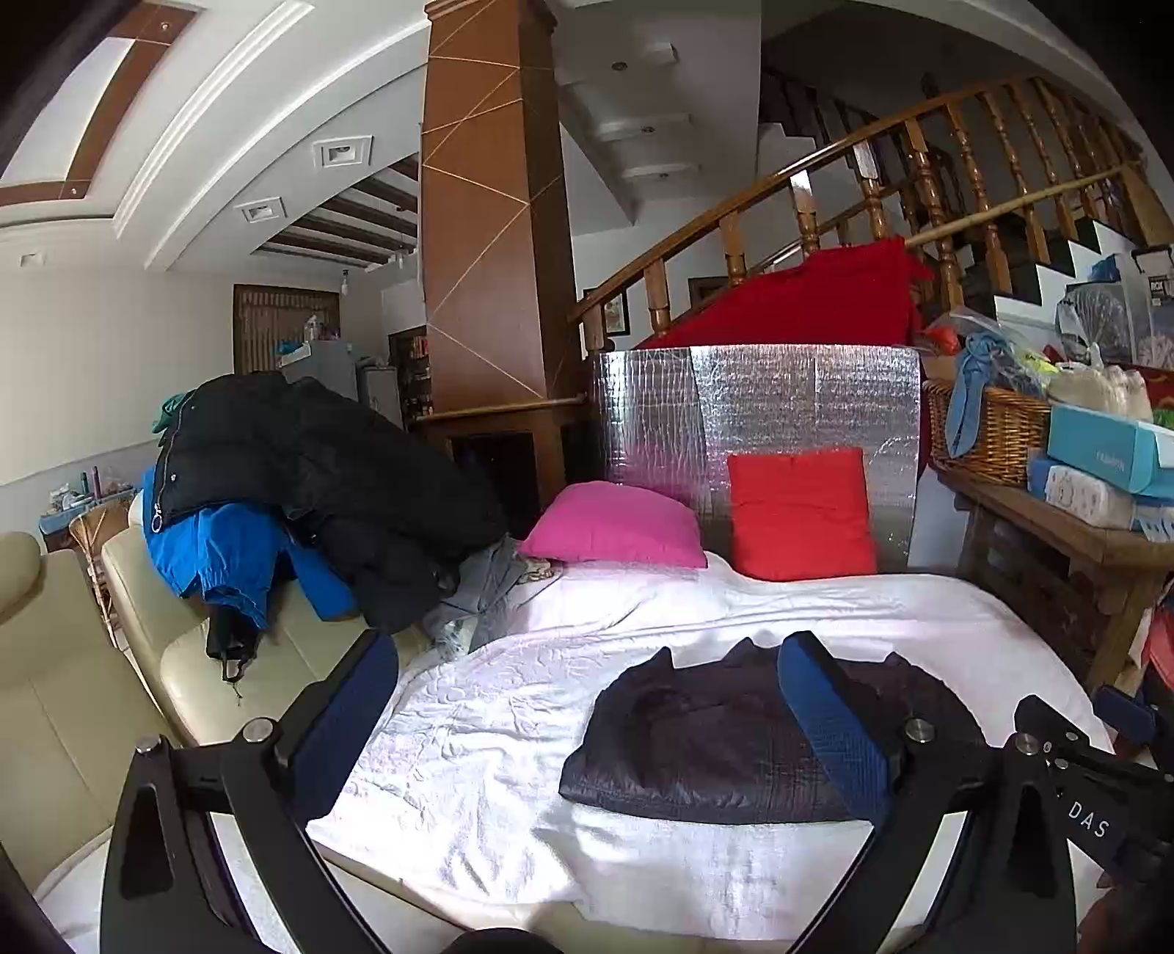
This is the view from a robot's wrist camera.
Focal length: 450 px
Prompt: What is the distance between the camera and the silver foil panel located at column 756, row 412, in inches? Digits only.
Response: 46.3

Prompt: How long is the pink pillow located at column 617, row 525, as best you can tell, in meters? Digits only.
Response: 0.339

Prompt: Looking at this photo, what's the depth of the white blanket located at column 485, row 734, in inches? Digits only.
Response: 20.7

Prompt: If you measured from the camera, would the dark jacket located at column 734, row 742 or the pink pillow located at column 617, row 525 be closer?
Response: dark jacket

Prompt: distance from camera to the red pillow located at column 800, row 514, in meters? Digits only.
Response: 1.060

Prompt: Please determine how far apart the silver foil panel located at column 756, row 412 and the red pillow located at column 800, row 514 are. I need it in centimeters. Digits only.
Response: 31.3

